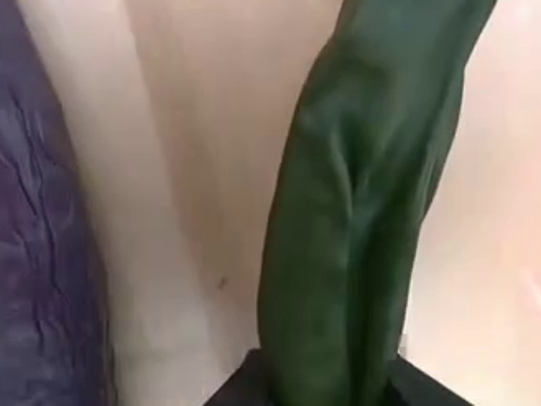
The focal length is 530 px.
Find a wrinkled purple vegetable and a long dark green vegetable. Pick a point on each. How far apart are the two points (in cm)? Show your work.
Wrinkled purple vegetable: pixel (23, 346), depth ≈ 10.7 cm
Long dark green vegetable: pixel (374, 124), depth ≈ 8.7 cm
Difference across the image ≈ 7.8 cm
Depth difference = 10.7 − 8.7 = 2.0 cm
Distance = √(difference across the image² + depth difference²) = √(7.8² + 2.0²) = 8.1 cm
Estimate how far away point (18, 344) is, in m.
0.11
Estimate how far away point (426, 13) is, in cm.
8.8
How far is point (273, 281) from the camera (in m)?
0.09
